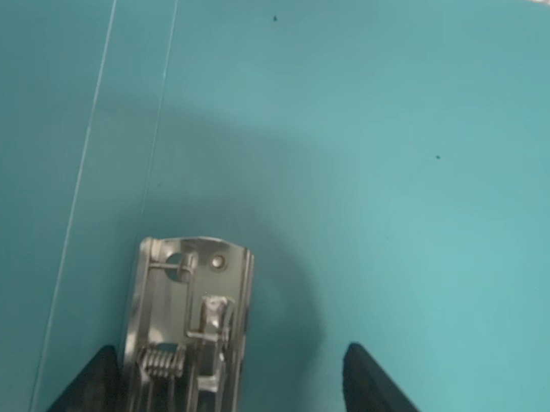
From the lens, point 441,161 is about 133mm away.
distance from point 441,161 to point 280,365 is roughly 88mm
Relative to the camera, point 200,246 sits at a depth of 106mm.
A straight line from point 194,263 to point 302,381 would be 48mm long.
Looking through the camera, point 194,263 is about 104mm away.
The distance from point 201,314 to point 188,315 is 4mm.
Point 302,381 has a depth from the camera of 113mm.
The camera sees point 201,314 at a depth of 102mm.
